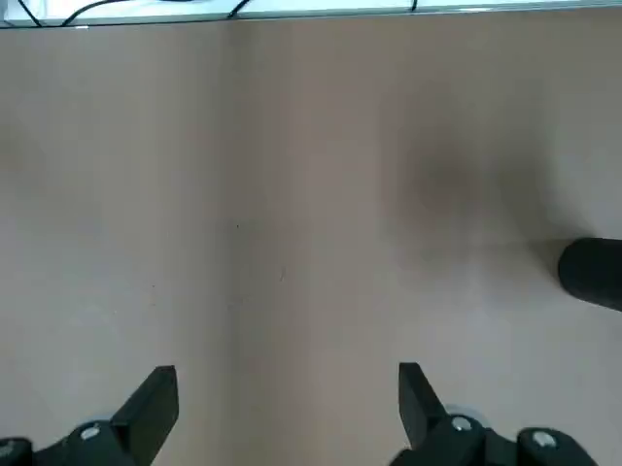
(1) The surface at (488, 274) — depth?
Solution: 56.3 cm.
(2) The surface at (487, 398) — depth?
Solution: 57.1 cm.
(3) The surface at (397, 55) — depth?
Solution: 55.0 cm.
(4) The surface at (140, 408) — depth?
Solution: 11.2 cm.
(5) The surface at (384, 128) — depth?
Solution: 55.4 cm.
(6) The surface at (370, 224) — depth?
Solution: 56.0 cm.
